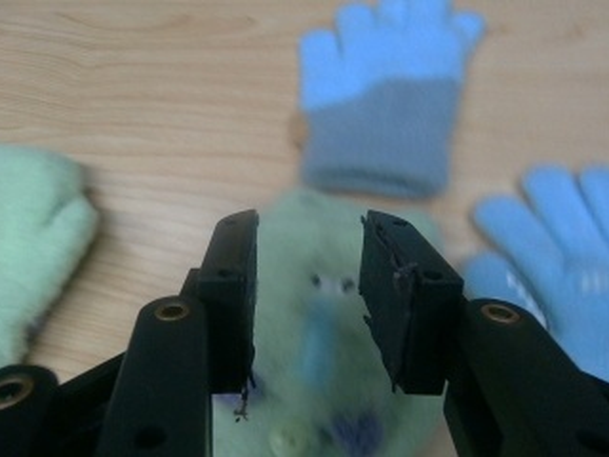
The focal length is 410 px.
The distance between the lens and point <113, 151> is eight inches.
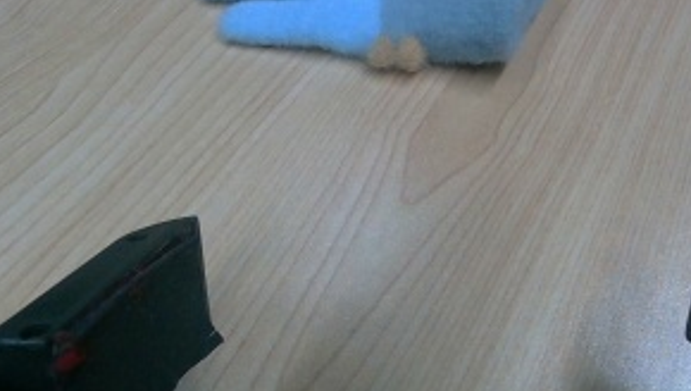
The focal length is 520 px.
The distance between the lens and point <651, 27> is seven inches.
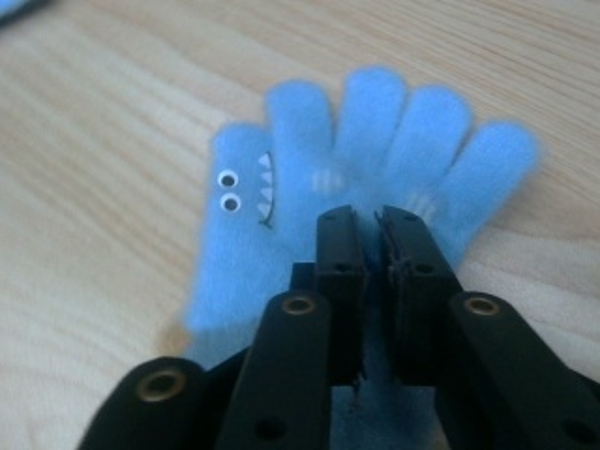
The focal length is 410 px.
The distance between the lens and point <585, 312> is four inches.
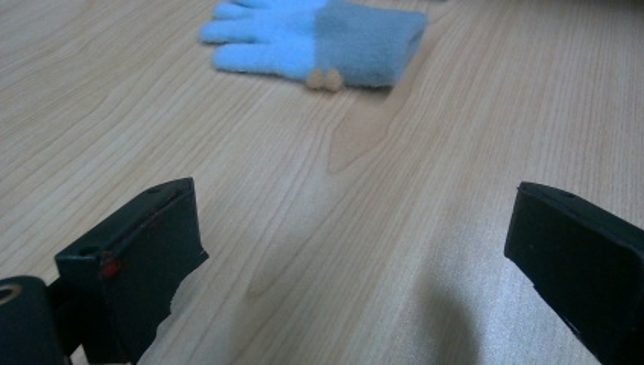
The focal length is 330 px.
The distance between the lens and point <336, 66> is six inches.
